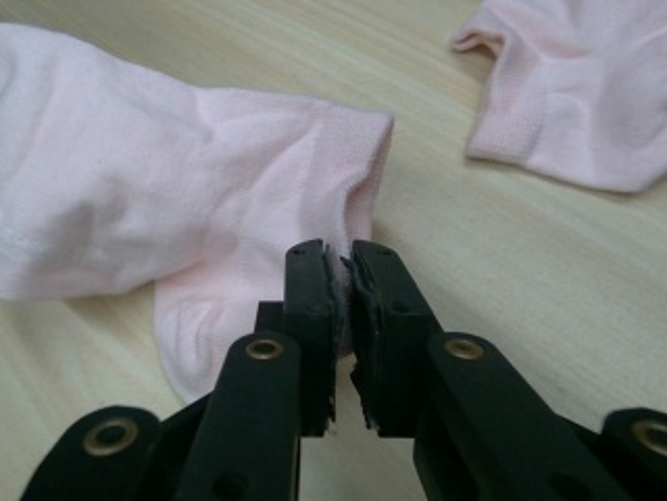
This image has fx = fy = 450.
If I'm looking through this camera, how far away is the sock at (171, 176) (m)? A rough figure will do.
~0.10 meters
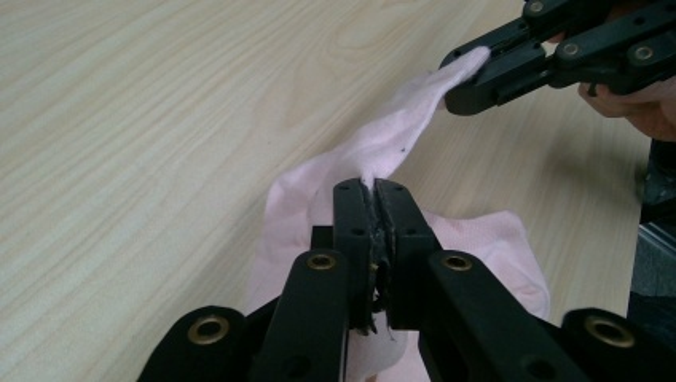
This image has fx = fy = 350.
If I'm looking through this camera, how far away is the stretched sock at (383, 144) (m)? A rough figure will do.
~0.11 meters
